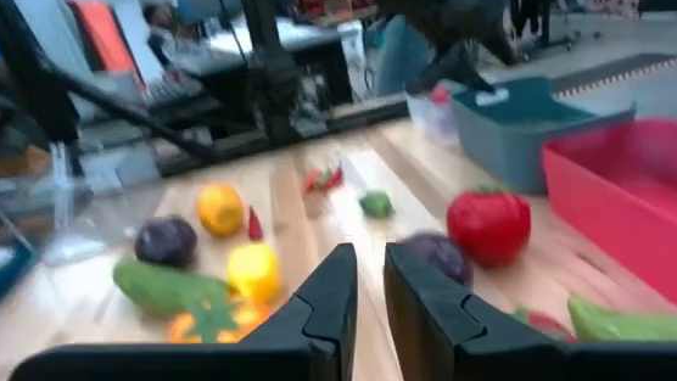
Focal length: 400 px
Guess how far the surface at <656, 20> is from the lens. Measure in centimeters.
461.7
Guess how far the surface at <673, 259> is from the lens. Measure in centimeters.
25.4
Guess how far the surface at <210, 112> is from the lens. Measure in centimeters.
101.6
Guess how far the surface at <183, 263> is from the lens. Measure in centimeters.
42.4
